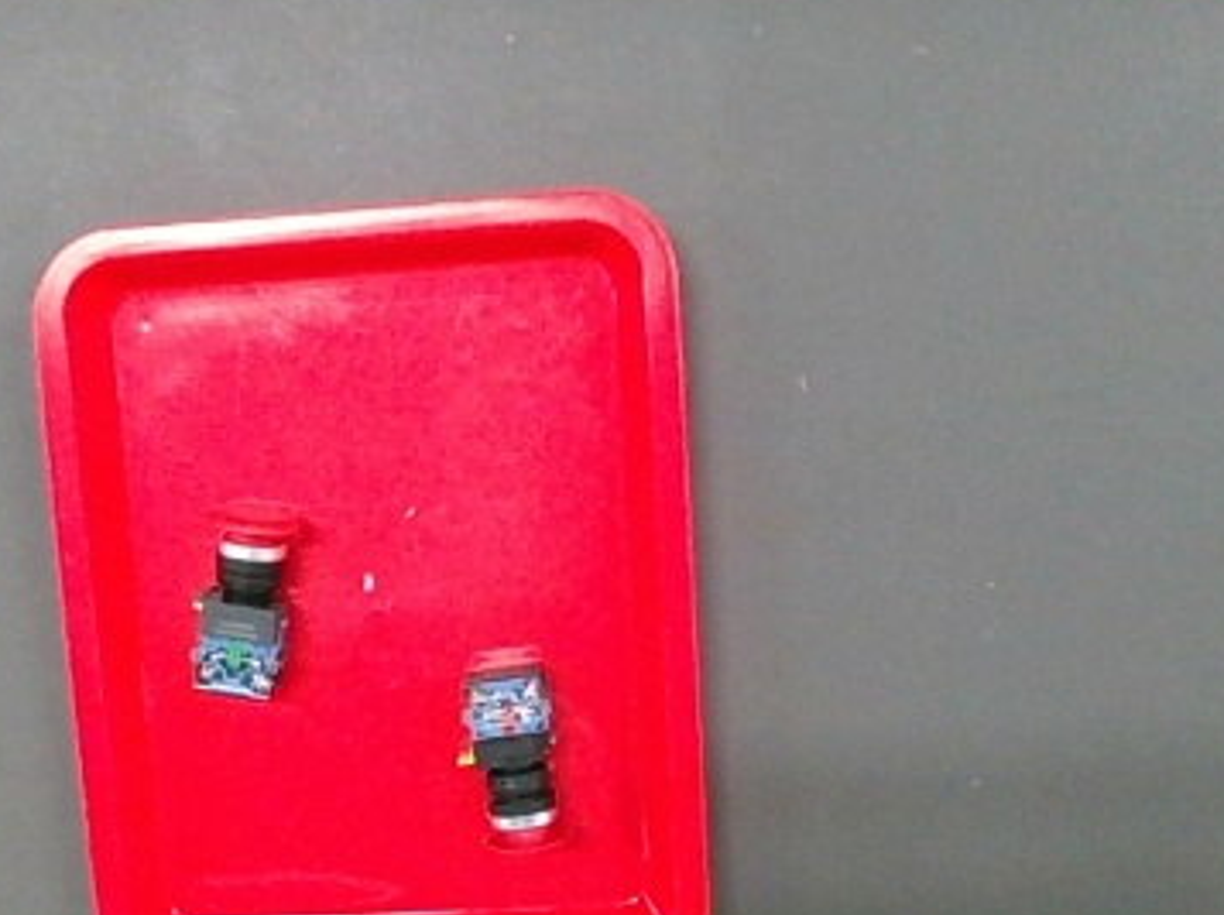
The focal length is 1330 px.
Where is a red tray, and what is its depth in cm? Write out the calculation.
Pixel: (433, 378)
Opposite edges: (68, 631), (690, 579)
Size in pixels = √((690 - 68)² + (631 - 579)²) = 624 px
Real size ≈ 26.6 cm
Depth = focal length · real size / size in pixels = 1330 · 26.6 / 624 = 56.7 cm
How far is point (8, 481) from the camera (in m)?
0.587
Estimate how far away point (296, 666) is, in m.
0.587
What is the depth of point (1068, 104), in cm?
54.0
